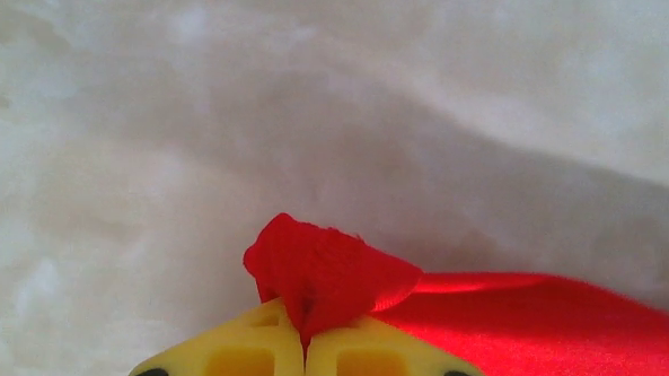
> i need the depth for the red cloth at (575, 355)
Tell me briefly.
About 118 mm from the camera.
> How much do the fingers need to go left or right to get in line with the red cloth at (575, 355)? Tell me briefly.
Should be 73 mm right.
> Please tell me how far I should go up or down in the tool frame to center on the red cloth at (575, 355). Tell me briefly.
Estimate: 27 mm down.
